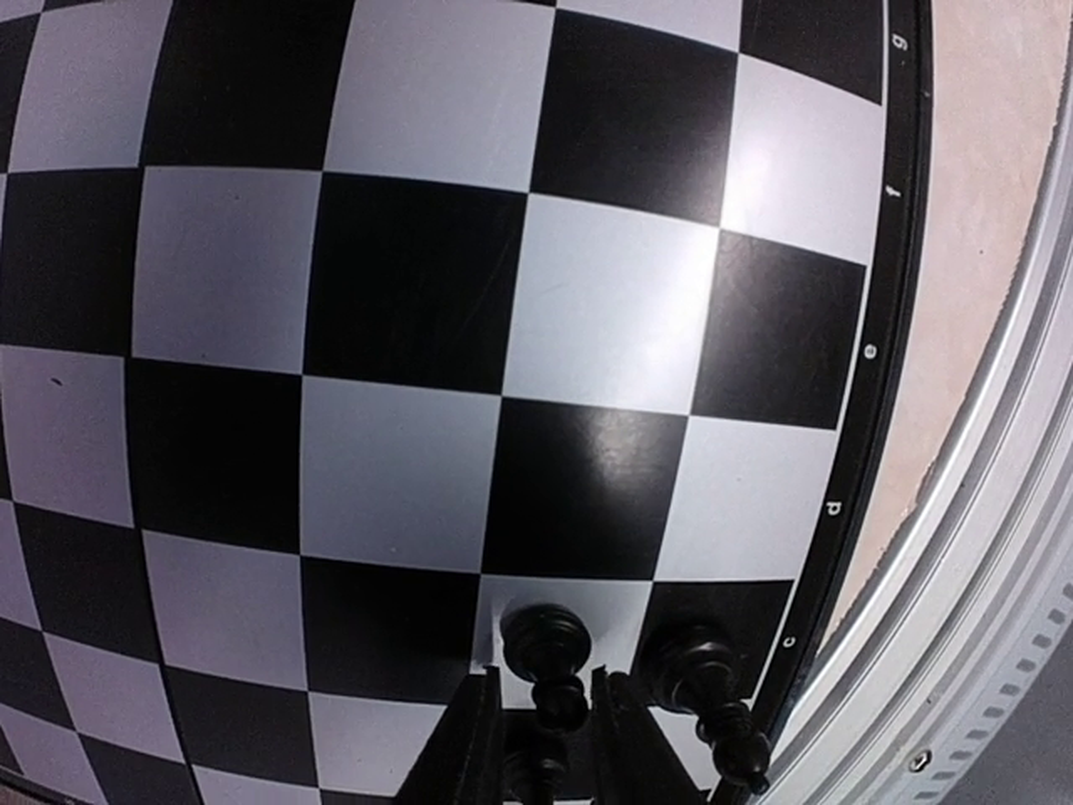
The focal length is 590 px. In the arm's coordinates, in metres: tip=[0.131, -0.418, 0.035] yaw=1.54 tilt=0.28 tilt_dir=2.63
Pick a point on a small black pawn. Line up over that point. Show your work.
Small black pawn: pixel (545, 638)
Going straight down, the gripper lands at: (545, 696)
Error right in the image ≈ 0.002 m
Error up in the image ≈ 0.009 m
Image right, in the arm's axes = (cos(yaw), sin(yaw)) = (cos(1.54), sin(1.54)) = (0.031, 1.000)
Image up, in the arm's axes = (-sin(yaw), cos(yaw)) = (-1.000, 0.031)
Move = error right × image right + error up × image up = 0.002 × (0.031, 1.000) + 0.009 × (-1.000, 0.031) = (-0.009, 0.002) m
Goal = tip + move = (0.131, -0.418) + (-0.009, 0.002) = (0.122, -0.416) m
Distance to move = √((-0.009)² + 0.002²) = 0.009 m
Lined up before the move (within 0.02 m)? 0.009 < 0.02, so yes
